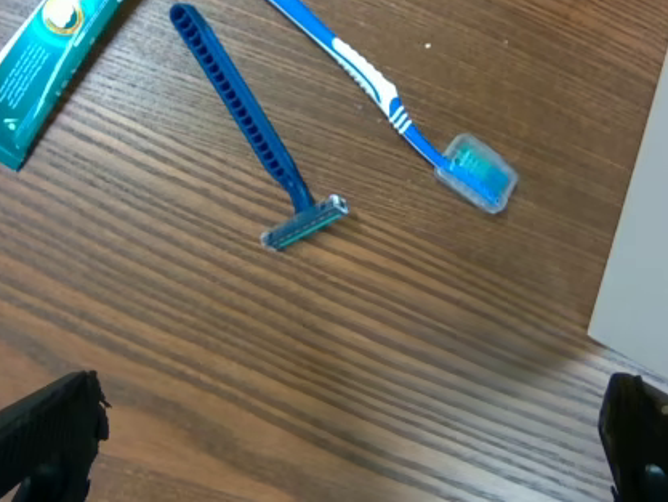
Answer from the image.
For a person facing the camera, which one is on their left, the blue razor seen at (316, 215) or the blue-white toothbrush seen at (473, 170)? the blue-white toothbrush
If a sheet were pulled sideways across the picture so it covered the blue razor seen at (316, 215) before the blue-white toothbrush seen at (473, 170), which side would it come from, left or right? left
